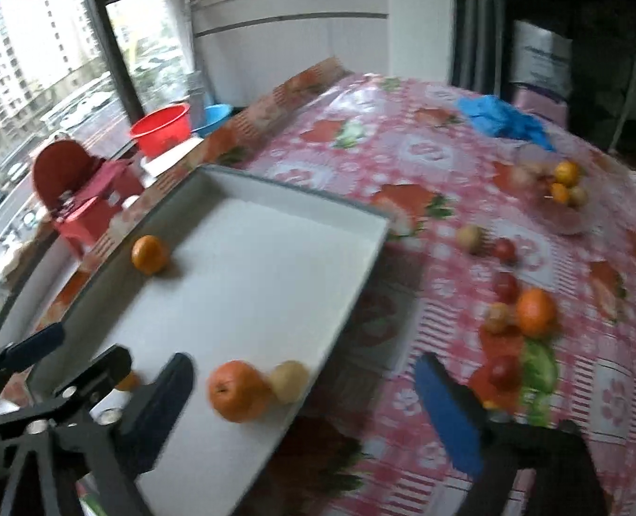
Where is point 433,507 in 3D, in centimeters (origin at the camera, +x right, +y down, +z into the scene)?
(7.4, 15.1, 11.7)

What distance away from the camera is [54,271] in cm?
98.2

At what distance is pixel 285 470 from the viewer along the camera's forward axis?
14.2 centimetres

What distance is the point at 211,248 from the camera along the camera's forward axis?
252 mm

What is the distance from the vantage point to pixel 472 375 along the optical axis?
6.65 inches

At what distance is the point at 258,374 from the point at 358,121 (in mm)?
373

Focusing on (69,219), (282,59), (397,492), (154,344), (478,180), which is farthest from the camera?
(282,59)

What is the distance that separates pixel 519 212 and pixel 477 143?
145mm

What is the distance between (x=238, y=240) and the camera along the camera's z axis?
25.6 cm

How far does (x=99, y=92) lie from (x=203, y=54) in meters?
0.667

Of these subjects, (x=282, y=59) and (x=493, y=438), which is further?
(x=282, y=59)

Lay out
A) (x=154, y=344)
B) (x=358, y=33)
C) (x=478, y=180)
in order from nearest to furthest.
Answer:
(x=154, y=344) < (x=478, y=180) < (x=358, y=33)

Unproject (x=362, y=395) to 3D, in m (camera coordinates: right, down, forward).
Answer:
(0.030, 0.088, 0.170)

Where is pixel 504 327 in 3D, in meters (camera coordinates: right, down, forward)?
(0.139, 0.048, 0.177)

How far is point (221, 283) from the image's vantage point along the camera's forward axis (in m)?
0.228

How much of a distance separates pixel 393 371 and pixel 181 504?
17.2 cm

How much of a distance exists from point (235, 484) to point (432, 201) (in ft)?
0.970

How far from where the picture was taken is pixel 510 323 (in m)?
0.189

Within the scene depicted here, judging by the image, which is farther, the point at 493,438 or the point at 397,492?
the point at 397,492

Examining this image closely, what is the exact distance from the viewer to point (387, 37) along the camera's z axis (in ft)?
3.307

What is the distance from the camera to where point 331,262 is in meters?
0.234

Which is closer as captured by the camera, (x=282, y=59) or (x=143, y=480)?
(x=143, y=480)

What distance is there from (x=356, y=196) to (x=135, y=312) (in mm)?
237
